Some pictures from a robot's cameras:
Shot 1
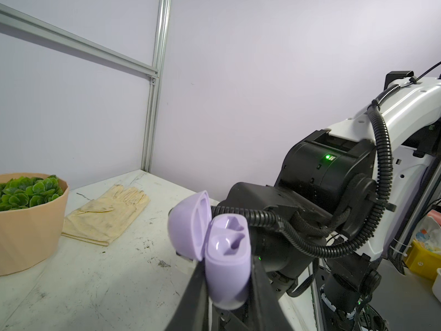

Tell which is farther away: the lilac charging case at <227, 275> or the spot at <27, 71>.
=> spot at <27, 71>
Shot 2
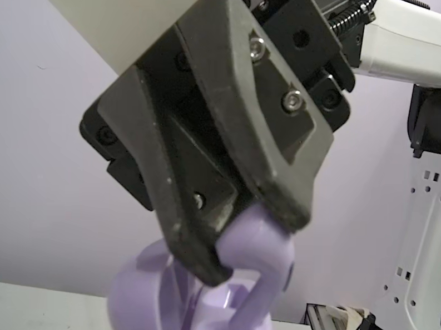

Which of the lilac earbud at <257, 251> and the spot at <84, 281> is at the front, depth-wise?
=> lilac earbud at <257, 251>
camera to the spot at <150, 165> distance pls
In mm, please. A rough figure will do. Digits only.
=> 100
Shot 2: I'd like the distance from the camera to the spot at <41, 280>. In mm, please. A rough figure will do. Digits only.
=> 783
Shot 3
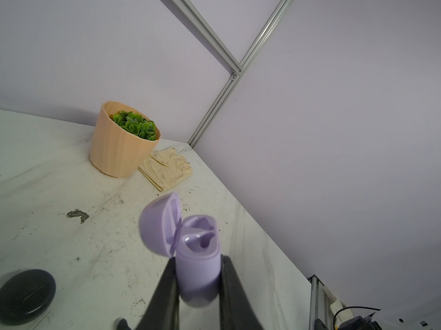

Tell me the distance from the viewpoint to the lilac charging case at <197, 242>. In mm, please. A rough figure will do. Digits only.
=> 85
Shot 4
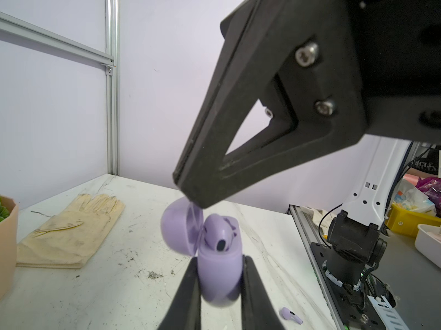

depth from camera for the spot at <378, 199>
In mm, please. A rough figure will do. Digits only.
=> 324
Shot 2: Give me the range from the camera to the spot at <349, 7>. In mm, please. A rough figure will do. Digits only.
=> 234
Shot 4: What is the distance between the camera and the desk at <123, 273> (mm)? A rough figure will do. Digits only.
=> 342
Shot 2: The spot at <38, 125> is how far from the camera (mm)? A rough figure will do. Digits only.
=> 736
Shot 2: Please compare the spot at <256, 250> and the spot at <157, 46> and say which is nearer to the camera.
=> spot at <256, 250>
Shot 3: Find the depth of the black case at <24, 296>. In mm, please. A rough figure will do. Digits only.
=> 173
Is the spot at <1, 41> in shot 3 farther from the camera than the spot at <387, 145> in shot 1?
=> Yes.
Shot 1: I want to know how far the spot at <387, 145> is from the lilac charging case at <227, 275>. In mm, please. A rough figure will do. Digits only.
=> 182
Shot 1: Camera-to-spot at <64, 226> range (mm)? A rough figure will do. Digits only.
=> 434
